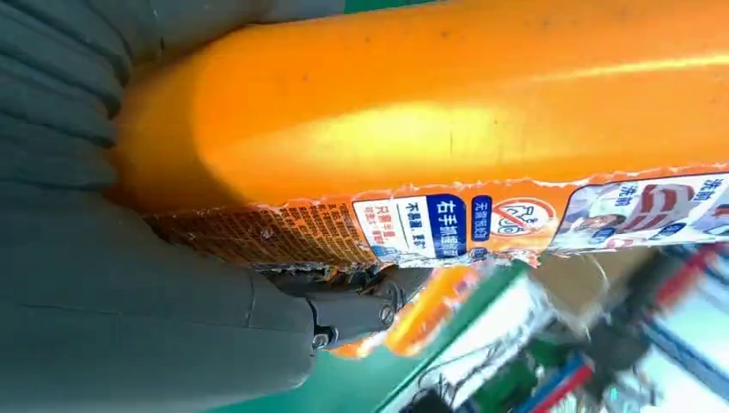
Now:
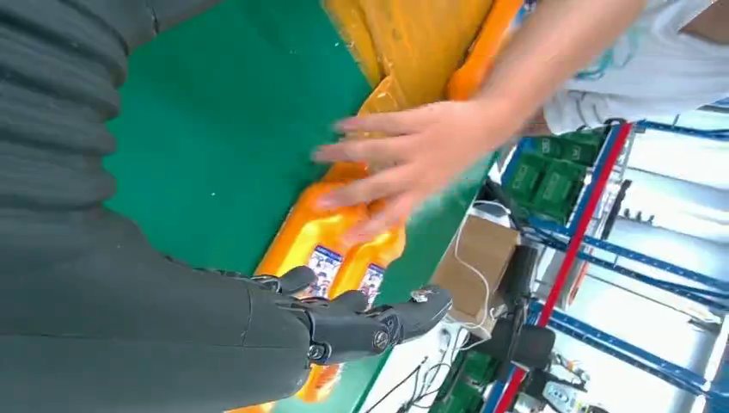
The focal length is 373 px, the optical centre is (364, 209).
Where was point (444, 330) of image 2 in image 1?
[531, 312]
